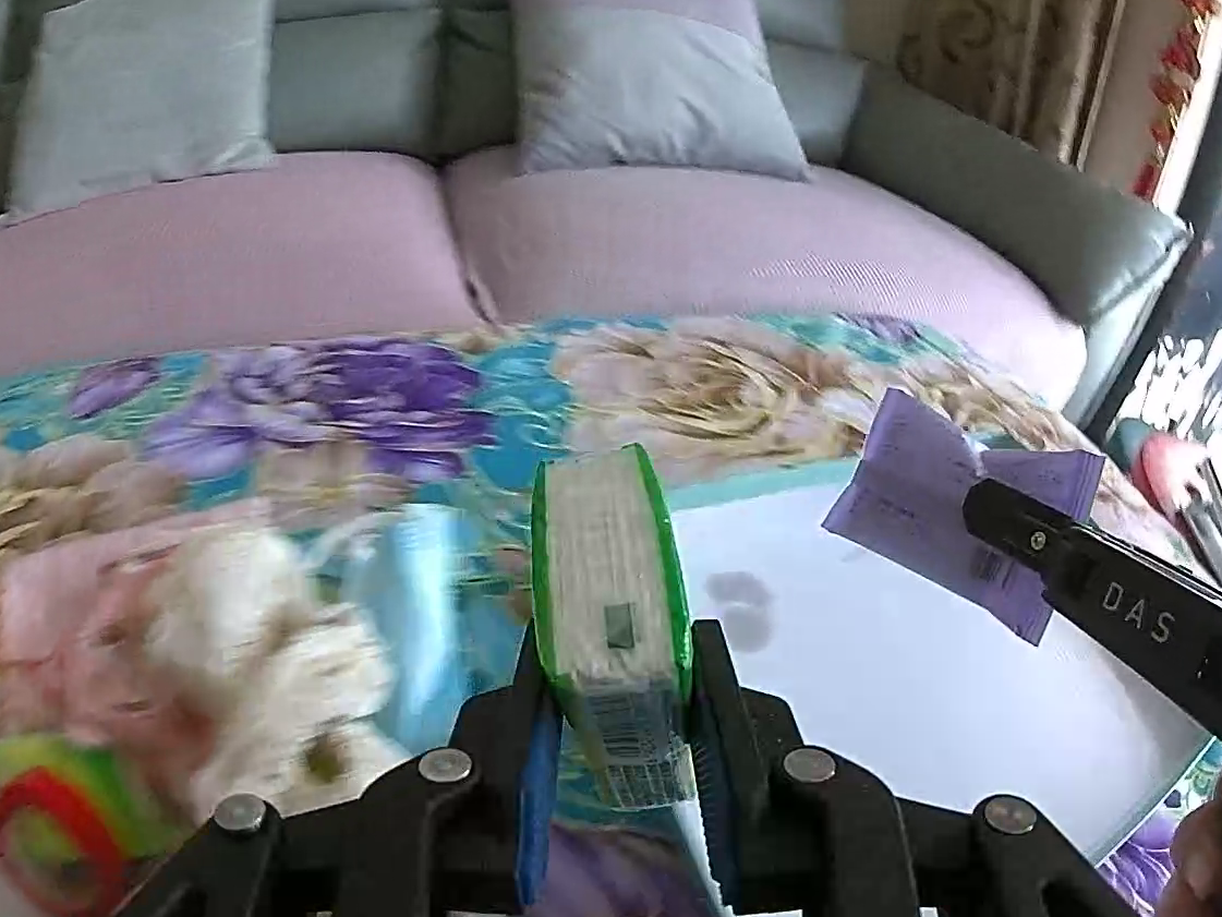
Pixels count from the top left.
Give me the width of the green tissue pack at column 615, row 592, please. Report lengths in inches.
roughly 0.9 inches
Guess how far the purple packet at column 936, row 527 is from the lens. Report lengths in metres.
roughly 0.219 metres
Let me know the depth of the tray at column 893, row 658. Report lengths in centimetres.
roughly 27.8 centimetres
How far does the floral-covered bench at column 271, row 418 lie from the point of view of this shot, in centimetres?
roughly 35.1 centimetres
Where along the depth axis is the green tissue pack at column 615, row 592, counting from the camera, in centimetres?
roughly 10.1 centimetres
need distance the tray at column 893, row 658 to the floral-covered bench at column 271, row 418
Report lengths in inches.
roughly 13.9 inches
